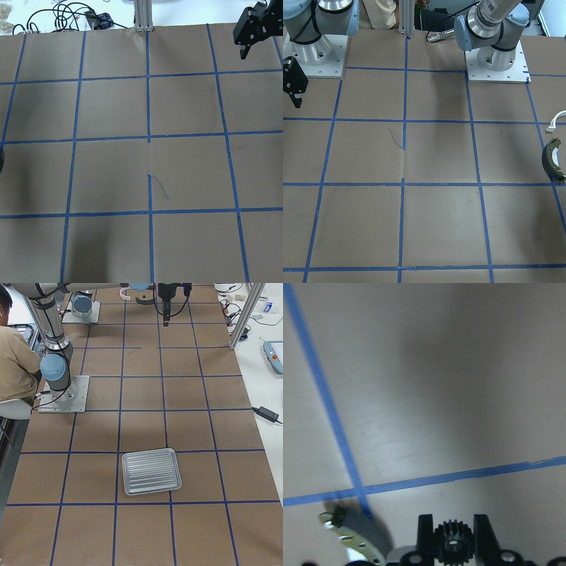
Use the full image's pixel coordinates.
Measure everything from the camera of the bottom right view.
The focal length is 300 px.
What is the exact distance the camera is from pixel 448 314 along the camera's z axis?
0.792 feet

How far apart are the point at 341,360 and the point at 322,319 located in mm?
35

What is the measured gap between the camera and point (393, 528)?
325 mm

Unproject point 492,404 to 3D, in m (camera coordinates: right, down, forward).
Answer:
(0.063, -0.019, 0.272)

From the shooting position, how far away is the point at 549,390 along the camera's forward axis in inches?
10.58

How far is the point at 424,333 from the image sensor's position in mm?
247

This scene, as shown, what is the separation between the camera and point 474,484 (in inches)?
12.05

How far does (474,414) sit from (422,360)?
69 millimetres

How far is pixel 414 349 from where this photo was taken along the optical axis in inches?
9.90

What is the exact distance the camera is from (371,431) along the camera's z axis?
0.917 feet

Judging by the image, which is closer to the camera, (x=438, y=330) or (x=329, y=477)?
(x=438, y=330)

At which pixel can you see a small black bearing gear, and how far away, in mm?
(452, 549), 154 mm

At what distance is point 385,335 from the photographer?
247 mm

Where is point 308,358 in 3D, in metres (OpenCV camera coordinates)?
(-0.098, -0.056, 0.252)

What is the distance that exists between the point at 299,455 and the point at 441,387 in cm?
15.1

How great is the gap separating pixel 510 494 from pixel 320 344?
0.769 ft

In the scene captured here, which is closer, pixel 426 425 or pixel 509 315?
pixel 509 315

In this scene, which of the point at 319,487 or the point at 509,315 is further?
the point at 319,487
